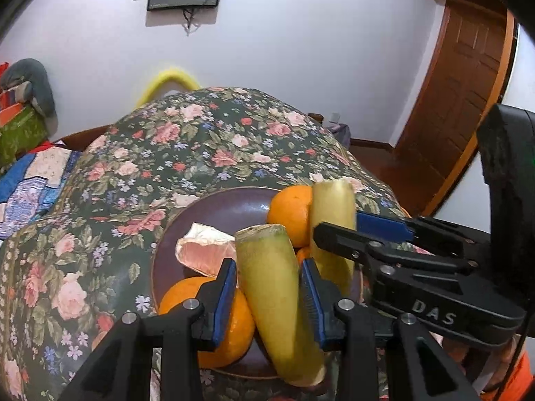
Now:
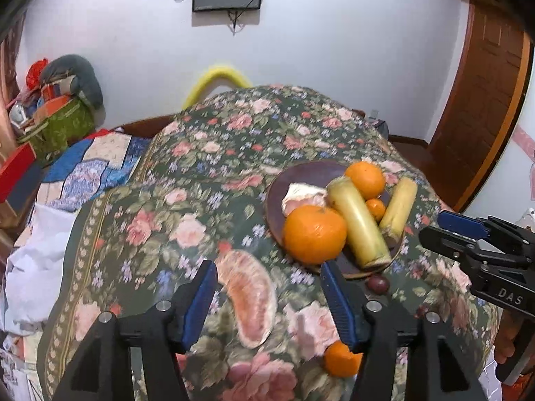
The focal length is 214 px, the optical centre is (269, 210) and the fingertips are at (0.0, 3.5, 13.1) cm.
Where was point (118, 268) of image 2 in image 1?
[23, 329]
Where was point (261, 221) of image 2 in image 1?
[146, 287]
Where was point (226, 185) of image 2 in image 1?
[122, 227]
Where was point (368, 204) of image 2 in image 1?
[299, 255]
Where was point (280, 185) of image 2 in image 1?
[177, 231]
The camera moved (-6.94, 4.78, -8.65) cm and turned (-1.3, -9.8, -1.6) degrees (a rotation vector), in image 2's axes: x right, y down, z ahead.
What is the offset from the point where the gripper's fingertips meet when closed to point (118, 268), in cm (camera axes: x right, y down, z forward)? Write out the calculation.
Same point in image 1: (23, 329)
Lens distortion: too large to triangulate
Estimated depth: about 20.2 cm
Right of the camera: about -18.2 cm
Down from the camera: about 7.1 cm
Offset = (right, down, depth) - fingertips = (-18.2, 7.1, 20.2) - (0.0, 3.5, 13.1) = (-18.2, 3.6, 7.1) cm
Between the fingers? no
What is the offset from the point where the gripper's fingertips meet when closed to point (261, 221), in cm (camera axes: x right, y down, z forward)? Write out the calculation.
Same point in image 1: (146, 287)
Lens distortion: too large to triangulate
Estimated depth: about 25.5 cm
Right of the camera = (x - centre x) * depth / focal length = (261 - 269) * 25.5 / 214 = -1.0 cm
Down from the camera = (y - centre y) * depth / focal length = (221 - 210) * 25.5 / 214 = 1.3 cm
Offset = (right, down, depth) - fingertips = (-1.0, 1.3, 25.5) - (0.0, 3.5, 13.1) = (-1.0, -2.2, 12.4) cm
Between the fingers? no
